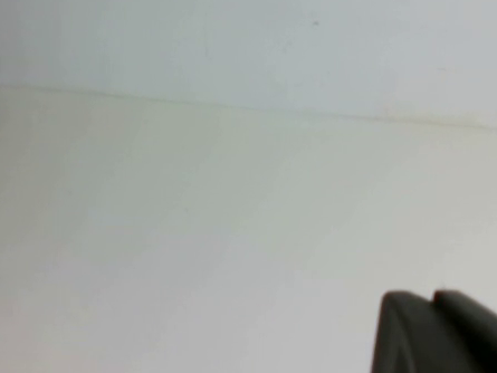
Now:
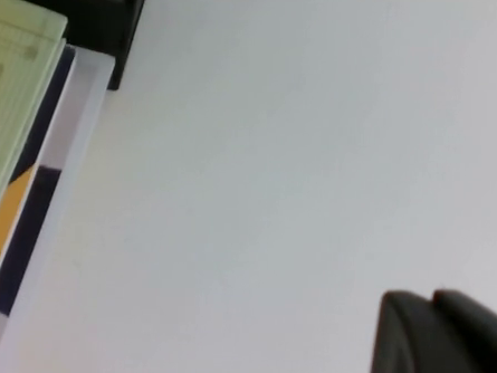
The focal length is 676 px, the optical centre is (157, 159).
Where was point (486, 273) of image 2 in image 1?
out of view
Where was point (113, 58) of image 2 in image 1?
out of view
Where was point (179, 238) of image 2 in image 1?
out of view
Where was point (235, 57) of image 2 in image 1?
[53, 306]
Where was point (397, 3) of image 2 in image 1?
[188, 205]
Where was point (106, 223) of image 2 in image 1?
out of view
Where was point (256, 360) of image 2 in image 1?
out of view
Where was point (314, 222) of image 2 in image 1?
out of view
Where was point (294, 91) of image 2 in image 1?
[116, 322]
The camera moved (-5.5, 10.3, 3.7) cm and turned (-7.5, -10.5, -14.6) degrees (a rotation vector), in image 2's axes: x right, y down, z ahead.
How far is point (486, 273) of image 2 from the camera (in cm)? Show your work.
Match in image 1: out of view, so can't triangulate
Depth by eye ≈ 44.8 cm
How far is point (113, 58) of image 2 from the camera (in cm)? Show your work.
Match in image 1: out of view, so can't triangulate
Depth by eye ≈ 40.0 cm
